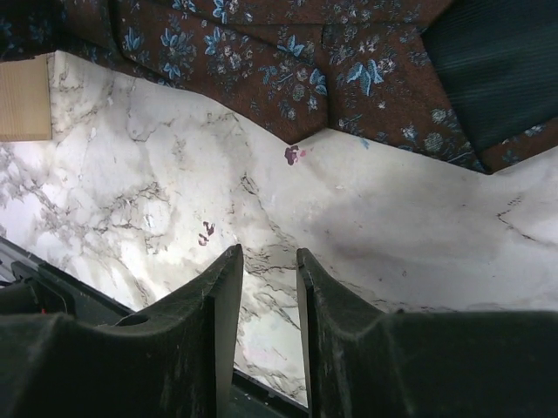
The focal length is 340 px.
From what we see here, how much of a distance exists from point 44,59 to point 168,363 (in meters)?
0.357

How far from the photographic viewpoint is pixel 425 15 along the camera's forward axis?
0.351 ft

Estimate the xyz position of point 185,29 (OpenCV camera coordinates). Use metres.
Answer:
(-0.048, -0.091, 0.168)

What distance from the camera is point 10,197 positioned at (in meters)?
0.467

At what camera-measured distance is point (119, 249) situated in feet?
0.963

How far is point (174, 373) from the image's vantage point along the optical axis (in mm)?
62

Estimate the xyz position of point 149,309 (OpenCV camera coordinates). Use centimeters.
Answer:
(-3.3, 2.4, 8.4)

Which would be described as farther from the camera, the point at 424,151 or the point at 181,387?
the point at 424,151

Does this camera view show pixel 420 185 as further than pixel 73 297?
No

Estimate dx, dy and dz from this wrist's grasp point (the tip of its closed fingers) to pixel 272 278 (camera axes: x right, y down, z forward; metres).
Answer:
(0.001, 0.017, 0.038)

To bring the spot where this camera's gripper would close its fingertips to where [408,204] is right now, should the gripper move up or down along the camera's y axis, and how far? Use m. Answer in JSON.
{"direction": "up", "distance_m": 0.022}

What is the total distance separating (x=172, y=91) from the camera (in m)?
0.209

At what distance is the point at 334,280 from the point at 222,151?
0.376ft

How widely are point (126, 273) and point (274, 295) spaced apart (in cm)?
16.8

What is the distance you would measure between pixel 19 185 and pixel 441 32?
503 millimetres

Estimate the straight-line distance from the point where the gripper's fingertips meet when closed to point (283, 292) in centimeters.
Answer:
4.3

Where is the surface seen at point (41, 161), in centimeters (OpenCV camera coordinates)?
(-26.1, -5.4, 36.7)

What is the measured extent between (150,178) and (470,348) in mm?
241

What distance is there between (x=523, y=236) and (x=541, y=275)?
1.4 cm

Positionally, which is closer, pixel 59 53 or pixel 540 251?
pixel 540 251

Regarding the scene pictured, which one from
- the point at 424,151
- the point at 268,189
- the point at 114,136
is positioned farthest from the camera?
the point at 114,136

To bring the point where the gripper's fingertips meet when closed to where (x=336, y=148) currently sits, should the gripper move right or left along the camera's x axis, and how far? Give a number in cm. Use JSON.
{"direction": "right", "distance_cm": 3.0}

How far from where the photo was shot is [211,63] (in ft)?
0.540

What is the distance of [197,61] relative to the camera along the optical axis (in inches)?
6.68

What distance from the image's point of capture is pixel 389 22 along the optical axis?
0.382ft

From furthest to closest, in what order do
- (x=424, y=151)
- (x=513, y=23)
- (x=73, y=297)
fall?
(x=73, y=297) → (x=424, y=151) → (x=513, y=23)

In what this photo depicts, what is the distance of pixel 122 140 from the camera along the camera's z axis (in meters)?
0.255
